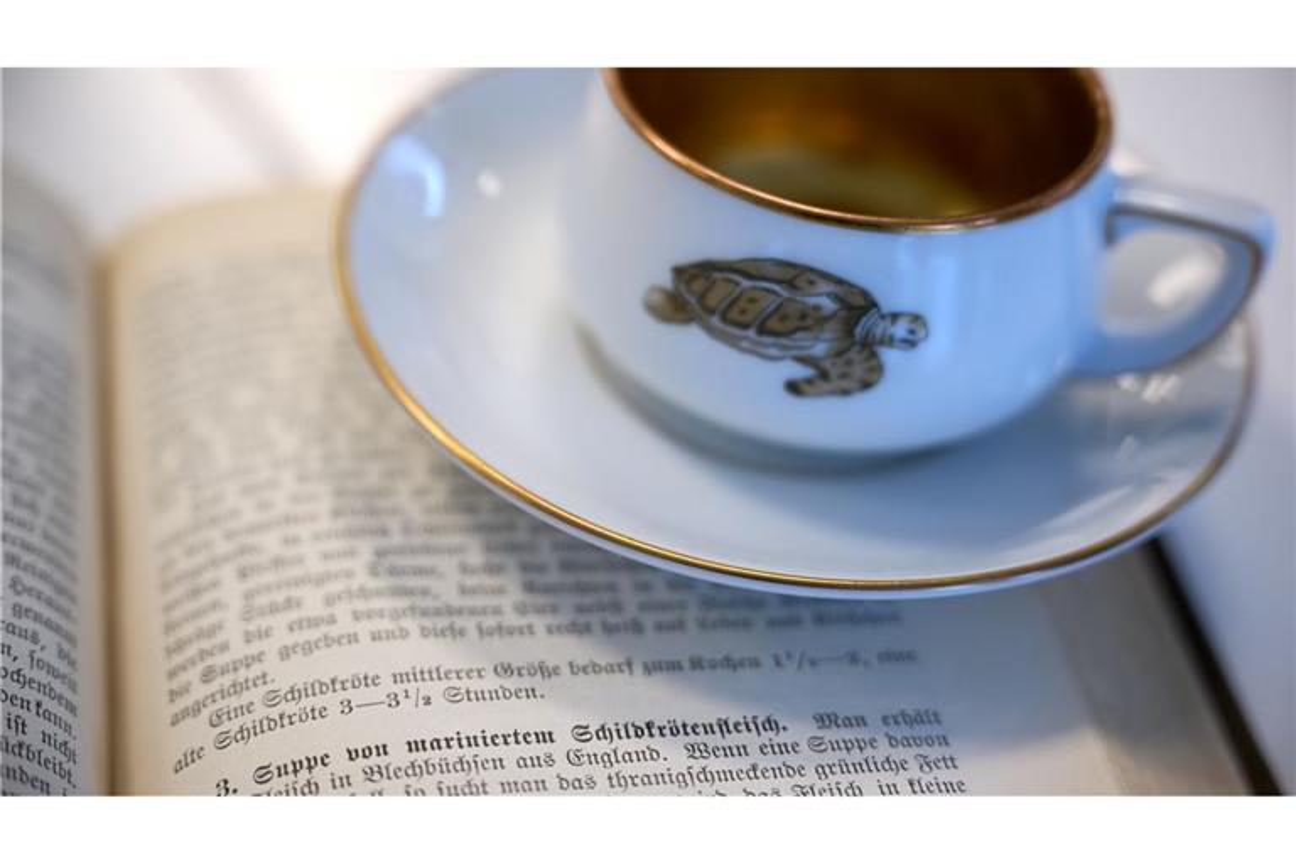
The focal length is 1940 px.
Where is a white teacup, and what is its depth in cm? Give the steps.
Pixel: (869, 247)
Edges: (566, 237), (1264, 257)
Span in pixels = sqrt((1264 - 566)^2 + (257 - 237)^2) = 698 px
Real span ≈ 10.5 cm
Depth = focal length * real span / span in pixels = 1940 * 10.5 / 698 = 29.2 cm
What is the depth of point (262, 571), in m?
0.306
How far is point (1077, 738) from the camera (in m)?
0.293
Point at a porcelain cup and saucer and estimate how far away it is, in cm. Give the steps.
Pixel: (804, 319)
Edges: (338, 259), (1249, 373)
Span in pixels = sqrt((1249 - 338)^2 + (373 - 259)^2) = 918 px
Real span ≈ 14.3 cm
Depth = focal length * real span / span in pixels = 1940 * 14.3 / 918 = 30.2 cm
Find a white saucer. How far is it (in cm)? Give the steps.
Pixel: (669, 490)
Edges: (345, 260), (1141, 537)
Span in pixels = sqrt((1141 - 345)^2 + (537 - 260)^2) = 843 px
Real span ≈ 13.3 cm
Depth = focal length * real span / span in pixels = 1940 * 13.3 / 843 = 30.6 cm
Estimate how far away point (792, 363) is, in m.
0.285
